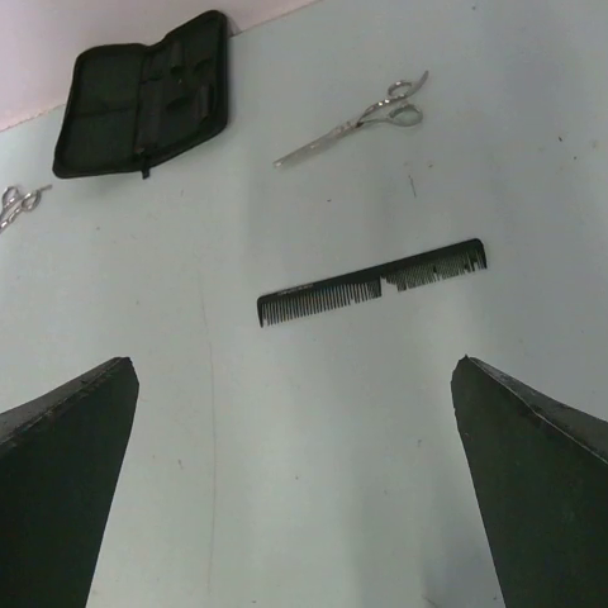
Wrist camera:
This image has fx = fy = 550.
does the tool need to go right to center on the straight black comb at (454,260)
Yes.
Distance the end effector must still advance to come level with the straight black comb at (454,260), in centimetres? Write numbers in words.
Twenty centimetres.
